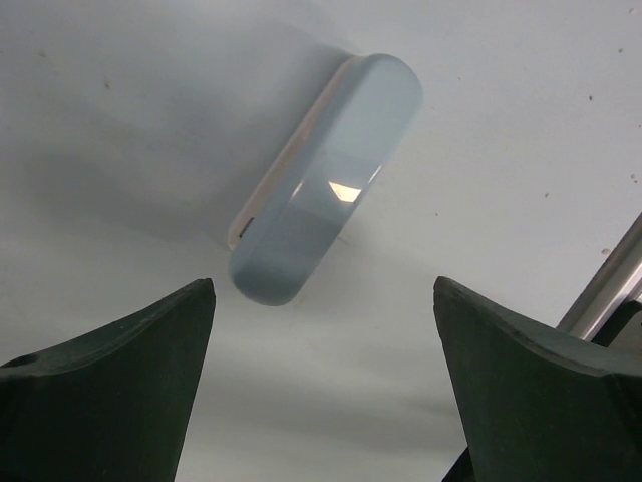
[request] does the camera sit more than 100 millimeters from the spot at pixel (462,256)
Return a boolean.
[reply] true
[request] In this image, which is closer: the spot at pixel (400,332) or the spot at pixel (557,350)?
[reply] spot at pixel (557,350)
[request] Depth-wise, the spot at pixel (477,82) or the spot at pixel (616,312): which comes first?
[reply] spot at pixel (477,82)
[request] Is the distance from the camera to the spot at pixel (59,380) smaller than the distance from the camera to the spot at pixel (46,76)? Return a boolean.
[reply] true
